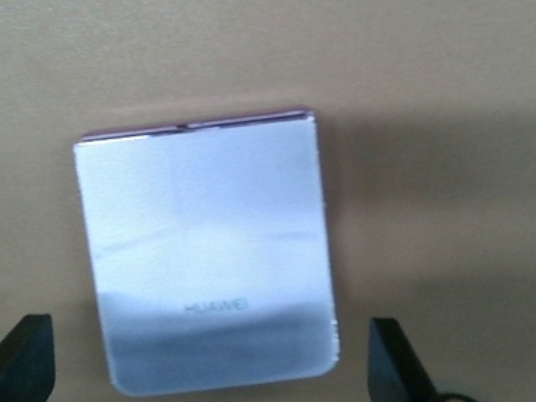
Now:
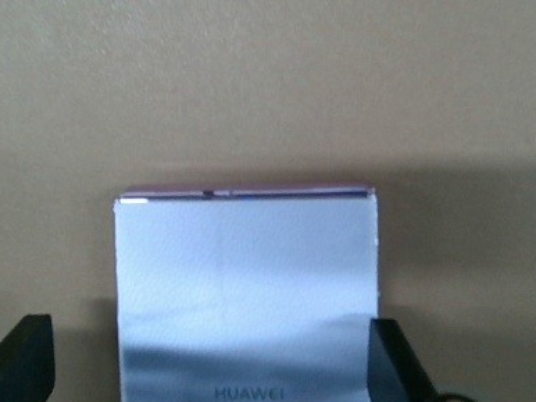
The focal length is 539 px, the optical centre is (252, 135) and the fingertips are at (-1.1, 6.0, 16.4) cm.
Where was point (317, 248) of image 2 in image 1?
[264, 169]
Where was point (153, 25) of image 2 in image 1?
out of view
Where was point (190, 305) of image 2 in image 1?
[154, 232]
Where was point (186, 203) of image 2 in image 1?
[141, 139]
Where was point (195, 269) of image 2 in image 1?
[154, 199]
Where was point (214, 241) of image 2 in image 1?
[169, 172]
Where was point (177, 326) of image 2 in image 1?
[144, 252]
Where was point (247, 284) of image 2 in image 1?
[203, 208]
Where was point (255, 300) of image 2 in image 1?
[212, 221]
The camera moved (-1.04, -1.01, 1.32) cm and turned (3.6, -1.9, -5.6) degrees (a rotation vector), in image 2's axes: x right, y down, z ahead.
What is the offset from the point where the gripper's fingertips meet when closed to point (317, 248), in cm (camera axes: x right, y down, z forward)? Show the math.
Same point in image 1: (264, 169)
Lens distortion: small
Without the rotation = (264, 169) rotated by (-3.6, 1.9, 5.6) degrees = (277, 205)
Parallax in y = 205 - 248 = -43 px
Pixels from centre = 205 - 135 = 70 px
Depth = (focal length · move down - pixels from centre · move ahead) / parallax = (539 · (-1.01) - 70 · 1.32) / (-43) = (-544.39 - 92.4) / (-43) = -636.79 / (-43) = 14.8 cm
Right of the camera = (x - centre x) · depth / focal length = (317 - 252) · 14.8 / 539 = 1.8 cm
Down from the camera = (y - centre y) · depth / focal length = (248 - 135) · 14.8 / 539 = 3.1 cm
Offset = (right, down, depth) - fingertips = (1.8, 3.1, 14.8) - (-1.1, 6.0, 16.4) = (2.9, -2.9, -1.6) cm
Between the fingers? no
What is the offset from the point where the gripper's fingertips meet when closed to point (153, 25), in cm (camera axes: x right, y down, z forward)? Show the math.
Same point in image 1: out of view, so can't triangulate
Estimated depth ≈ 16.4 cm
Right of the camera = (x - centre x) · depth / focal length = (153 - 252) · 16.4 / 539 = -3.0 cm
Down from the camera = (y - centre y) · depth / focal length = (25 - 135) · 16.4 / 539 = -3.3 cm
Offset = (right, down, depth) - fingertips = (-3.0, -3.3, 16.4) - (-1.1, 6.0, 16.4) = (-1.9, -9.3, 0.0) cm
Between the fingers? no
